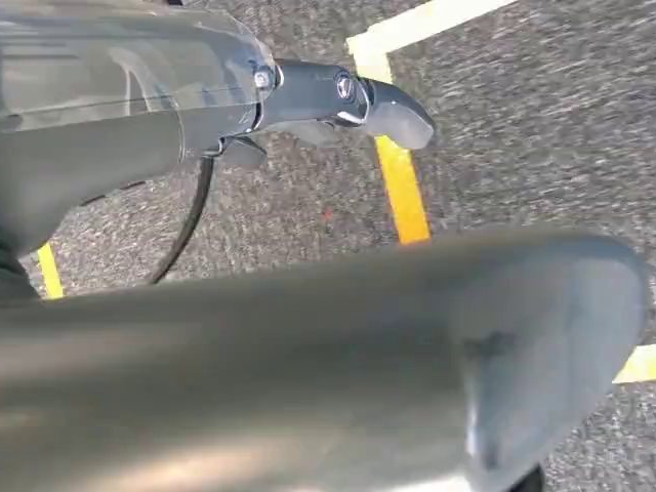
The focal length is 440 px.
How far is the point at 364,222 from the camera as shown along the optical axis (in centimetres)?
62.5

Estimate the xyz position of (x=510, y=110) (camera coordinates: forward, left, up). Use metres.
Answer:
(0.549, -0.226, 0.169)

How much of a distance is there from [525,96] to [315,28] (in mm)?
295

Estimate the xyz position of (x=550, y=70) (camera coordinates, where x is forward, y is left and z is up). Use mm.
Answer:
(530, -267, 211)

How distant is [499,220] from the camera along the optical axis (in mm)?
568

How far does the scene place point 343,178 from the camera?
629mm

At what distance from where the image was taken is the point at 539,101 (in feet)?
1.763

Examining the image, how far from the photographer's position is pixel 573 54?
1.707 ft

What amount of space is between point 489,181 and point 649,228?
0.186 m

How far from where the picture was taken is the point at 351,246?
2.082 ft

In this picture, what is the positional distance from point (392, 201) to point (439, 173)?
72 mm

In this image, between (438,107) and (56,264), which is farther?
(56,264)

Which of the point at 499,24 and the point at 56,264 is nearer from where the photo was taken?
the point at 499,24

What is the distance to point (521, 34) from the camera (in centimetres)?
53.5

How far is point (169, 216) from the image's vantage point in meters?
0.738

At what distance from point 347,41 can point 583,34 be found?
0.938 feet

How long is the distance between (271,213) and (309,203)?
0.064 metres

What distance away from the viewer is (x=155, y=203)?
0.746 meters

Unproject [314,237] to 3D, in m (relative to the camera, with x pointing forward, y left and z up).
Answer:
(0.650, 0.021, 0.013)

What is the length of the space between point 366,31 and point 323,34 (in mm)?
61
